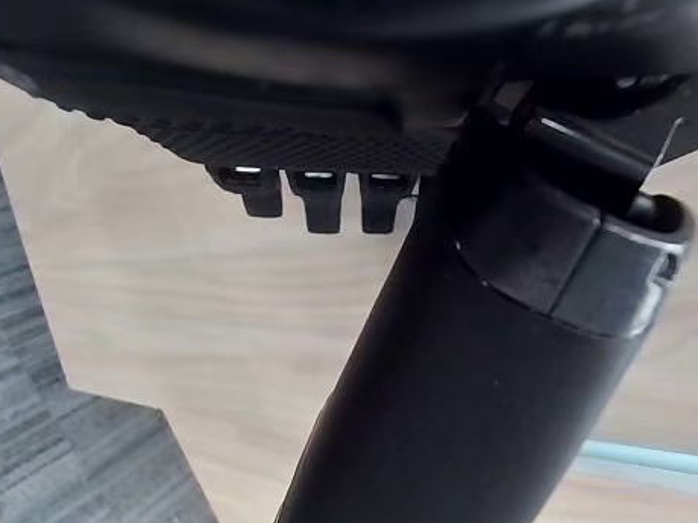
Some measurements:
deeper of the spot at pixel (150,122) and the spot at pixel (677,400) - the spot at pixel (677,400)
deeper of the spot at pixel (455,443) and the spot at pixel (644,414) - the spot at pixel (644,414)
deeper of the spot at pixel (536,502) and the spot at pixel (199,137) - the spot at pixel (199,137)
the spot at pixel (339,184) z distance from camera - 13 cm
